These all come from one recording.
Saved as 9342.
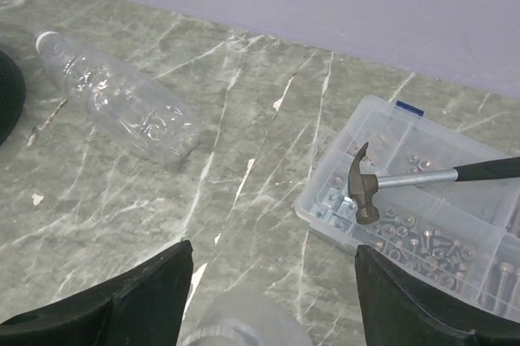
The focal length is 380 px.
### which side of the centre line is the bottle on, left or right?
Left.

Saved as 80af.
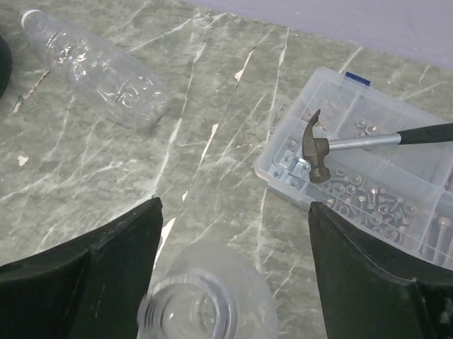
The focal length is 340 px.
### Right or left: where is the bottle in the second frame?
Left.

